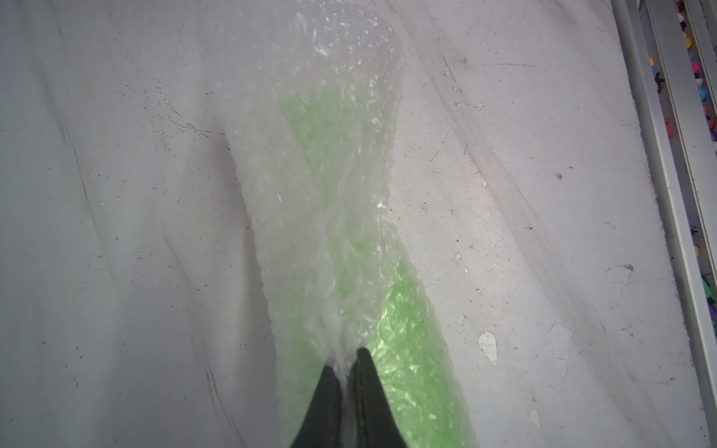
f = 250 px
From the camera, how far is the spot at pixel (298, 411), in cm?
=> 16.6 centimeters or so.
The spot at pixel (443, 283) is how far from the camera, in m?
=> 0.179 meters, roughly.
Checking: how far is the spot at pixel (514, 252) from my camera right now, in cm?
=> About 18.1 centimeters.
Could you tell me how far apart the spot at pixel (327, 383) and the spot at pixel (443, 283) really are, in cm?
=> 12.6 centimeters or so.
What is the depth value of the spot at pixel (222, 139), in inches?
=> 8.4 inches.
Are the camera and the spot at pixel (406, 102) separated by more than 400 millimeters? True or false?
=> false
